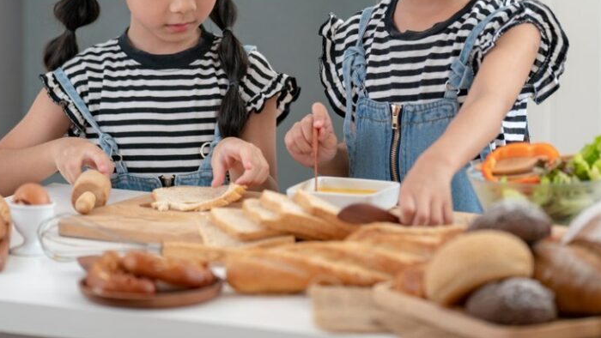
Report the longest visible dimension of the white bowl at column 344, row 199.
A. 4 cm B. 6 cm C. 13 cm D. 9 cm
C
Distance of the wooden plate at column 155, row 298 from the lens?
A. 31 cm B. 94 cm C. 54 cm D. 162 cm
D
Find the depth of the brown pastry at column 596, row 278.
A. 153 cm B. 715 cm C. 331 cm D. 1546 cm
A
Measure longest side of the wooden plate at column 155, row 298.
A. 24 cm B. 13 cm
B
At what distance from the camera does the bread slice at column 233, row 241 appear?
A. 183 cm B. 668 cm C. 350 cm
A
